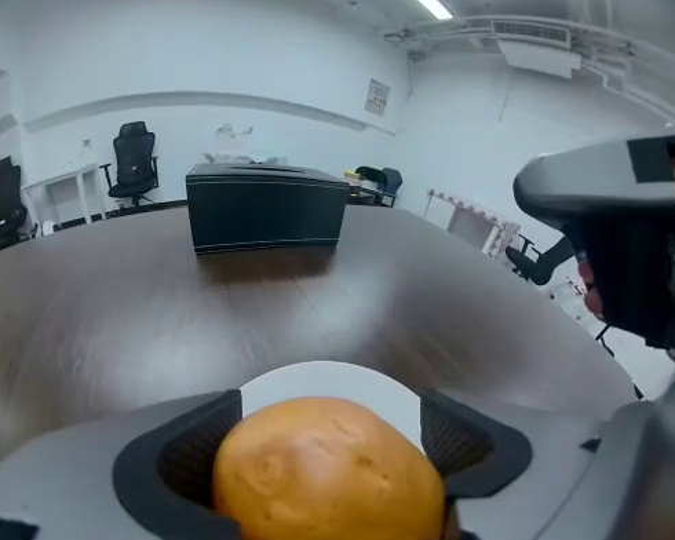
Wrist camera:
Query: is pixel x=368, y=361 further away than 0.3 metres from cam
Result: no
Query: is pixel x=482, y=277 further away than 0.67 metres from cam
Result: no
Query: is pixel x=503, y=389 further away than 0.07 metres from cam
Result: yes
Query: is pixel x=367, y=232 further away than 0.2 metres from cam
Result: yes
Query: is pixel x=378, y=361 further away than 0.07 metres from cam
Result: yes
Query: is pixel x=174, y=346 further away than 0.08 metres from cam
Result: yes
